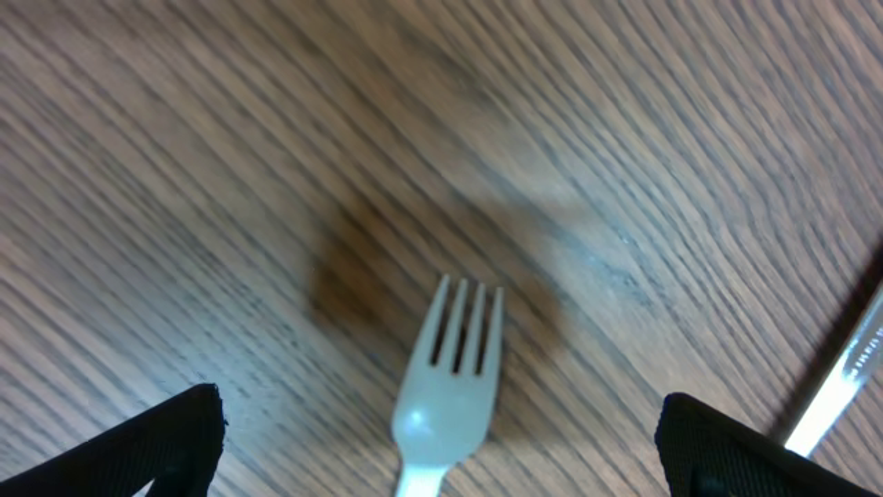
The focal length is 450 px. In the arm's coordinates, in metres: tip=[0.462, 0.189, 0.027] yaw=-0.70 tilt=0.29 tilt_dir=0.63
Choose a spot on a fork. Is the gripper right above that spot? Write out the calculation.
Fork: at (443, 413)
Spot straight below the gripper: (432, 357)
Offset right in the picture ≈ 0.002 m
Offset up in the picture ≈ -0.015 m
Picture right, in the arm's axes = (cos(yaw), sin(yaw)) = (cos(-0.70), sin(-0.70)) = (0.765, -0.644)
Picture up, in the arm's axes = (-sin(yaw), cos(yaw)) = (0.644, 0.765)
Move = offset right · picture right + offset up · picture up = 0.002 · (0.765, -0.644) + (-0.015) · (0.644, 0.765) = (-0.008, -0.013) m
Goal = tip + move = (0.462, 0.189) + (-0.008, -0.013) = (0.454, 0.176) m
Distance to move = √((-0.008)² + (-0.013)²) = 0.015 m
Lined up (within 0.02 m)? 0.015 < 0.02, so yes
